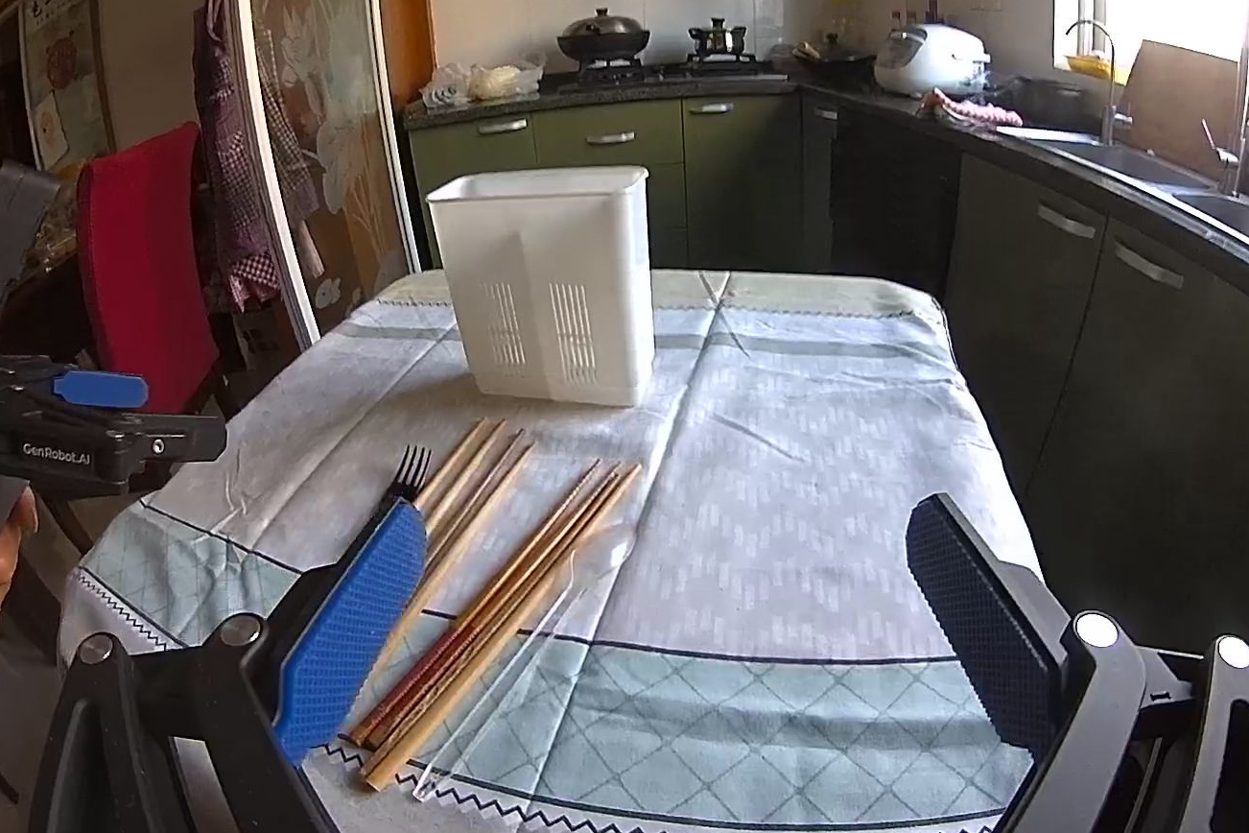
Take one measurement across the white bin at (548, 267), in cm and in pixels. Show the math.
True size ≈ 16.4 cm
Opposite edges: (536, 170), (545, 397)
Apparent size = √((545 - 536)² + (397 - 170)²) = 227 px
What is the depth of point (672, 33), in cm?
209.5
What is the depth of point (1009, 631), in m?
0.071
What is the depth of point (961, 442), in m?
0.354
